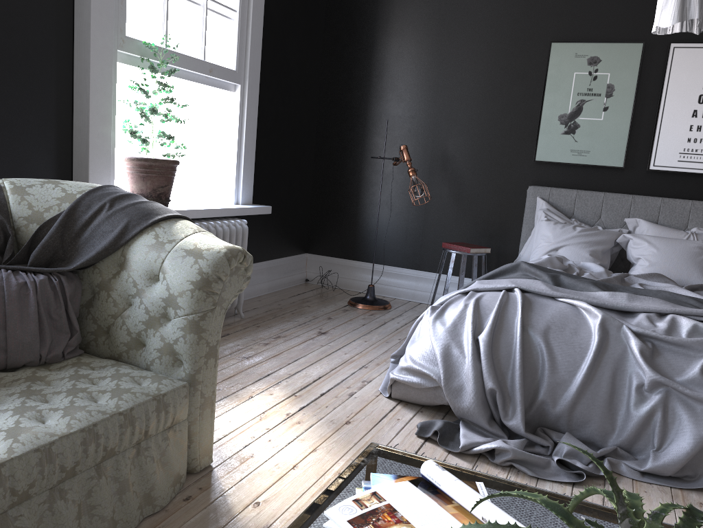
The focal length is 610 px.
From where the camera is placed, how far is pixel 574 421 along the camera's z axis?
3.07 meters

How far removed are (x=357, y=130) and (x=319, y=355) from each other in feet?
9.83

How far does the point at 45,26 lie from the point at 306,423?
2.65 m

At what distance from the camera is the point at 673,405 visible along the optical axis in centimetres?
291

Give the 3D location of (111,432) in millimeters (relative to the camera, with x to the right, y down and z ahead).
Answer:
(-805, 522, 2042)

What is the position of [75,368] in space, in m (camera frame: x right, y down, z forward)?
(-1.06, 0.36, 2.35)

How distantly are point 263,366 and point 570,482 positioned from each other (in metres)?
1.99

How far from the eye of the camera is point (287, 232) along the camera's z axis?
6359mm

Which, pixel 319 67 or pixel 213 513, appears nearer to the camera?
pixel 213 513

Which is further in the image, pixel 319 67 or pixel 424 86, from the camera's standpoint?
pixel 319 67

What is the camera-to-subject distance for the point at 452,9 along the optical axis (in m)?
5.87

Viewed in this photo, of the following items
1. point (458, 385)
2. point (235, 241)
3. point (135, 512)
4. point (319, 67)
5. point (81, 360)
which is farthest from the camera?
point (319, 67)

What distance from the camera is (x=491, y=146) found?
5.88m

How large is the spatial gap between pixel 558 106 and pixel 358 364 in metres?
3.15

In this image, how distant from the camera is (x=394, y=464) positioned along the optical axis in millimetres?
1576

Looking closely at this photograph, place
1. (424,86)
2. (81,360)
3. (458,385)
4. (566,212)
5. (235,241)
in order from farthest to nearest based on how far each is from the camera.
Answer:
(424,86) > (566,212) > (235,241) > (458,385) > (81,360)

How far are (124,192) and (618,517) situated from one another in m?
2.43

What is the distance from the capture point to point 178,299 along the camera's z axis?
2.43 meters

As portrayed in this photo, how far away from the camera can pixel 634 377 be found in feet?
9.89

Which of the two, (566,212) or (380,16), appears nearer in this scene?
(566,212)

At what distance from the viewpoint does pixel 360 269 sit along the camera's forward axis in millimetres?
6573

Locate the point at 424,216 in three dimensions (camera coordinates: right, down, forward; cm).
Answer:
(75, -61, 623)

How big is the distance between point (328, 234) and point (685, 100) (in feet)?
11.8
